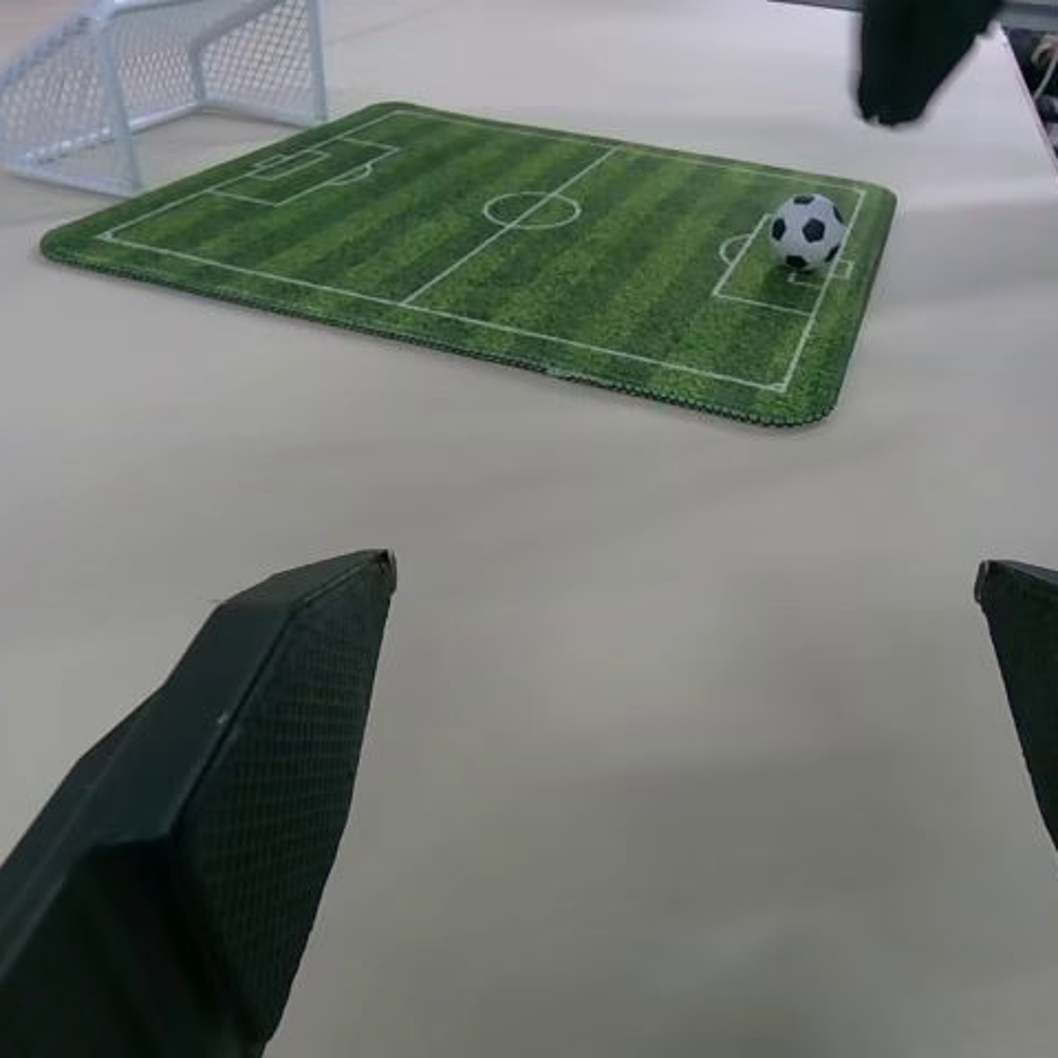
Q1. Can the hand, opened 3.9 centimetres, get around the soccer ball at (805, 232)? True or false?
A1. true

Q2. What's the distance to the soccer ball at (805, 232) from the camera position? Use a full sentence.
A2. From the viewpoint of this photo, the soccer ball at (805, 232) is 26.3 centimetres away.

